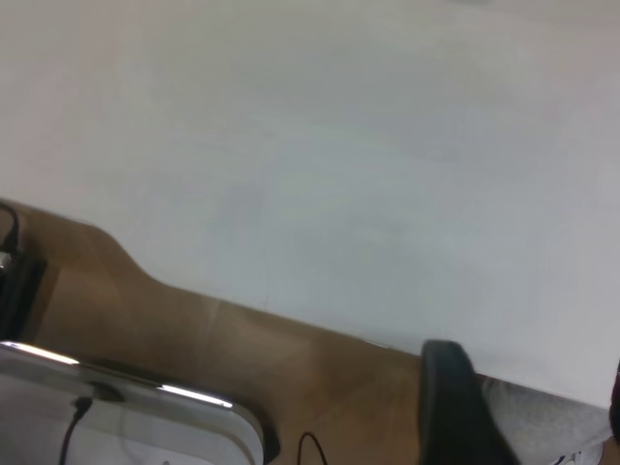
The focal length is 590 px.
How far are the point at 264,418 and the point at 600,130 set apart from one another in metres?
0.889

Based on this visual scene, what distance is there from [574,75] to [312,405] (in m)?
0.861

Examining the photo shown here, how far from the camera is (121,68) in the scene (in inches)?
15.72

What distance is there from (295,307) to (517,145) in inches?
7.35

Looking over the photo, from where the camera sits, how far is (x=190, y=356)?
1149mm

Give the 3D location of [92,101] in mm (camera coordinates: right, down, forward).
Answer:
(-141, -91, 395)

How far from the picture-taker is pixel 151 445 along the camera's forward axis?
3.056ft

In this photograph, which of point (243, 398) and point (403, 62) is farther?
point (243, 398)

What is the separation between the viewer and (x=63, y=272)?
117.1 cm

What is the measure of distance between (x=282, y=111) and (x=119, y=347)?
88.7 centimetres

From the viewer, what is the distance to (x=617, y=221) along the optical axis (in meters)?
0.399

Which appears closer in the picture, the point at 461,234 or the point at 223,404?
the point at 461,234

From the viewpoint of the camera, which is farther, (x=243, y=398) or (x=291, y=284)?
(x=243, y=398)

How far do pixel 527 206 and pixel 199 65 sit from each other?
241mm

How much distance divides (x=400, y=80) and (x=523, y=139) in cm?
9.3

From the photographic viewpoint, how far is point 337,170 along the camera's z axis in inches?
15.59

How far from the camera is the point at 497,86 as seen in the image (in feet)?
1.341

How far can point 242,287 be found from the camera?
1.256ft

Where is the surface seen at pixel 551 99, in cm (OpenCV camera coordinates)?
(17.0, -9.5, 40.9)

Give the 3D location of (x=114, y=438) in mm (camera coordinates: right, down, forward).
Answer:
(-297, 315, 930)

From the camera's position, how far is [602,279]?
394 millimetres
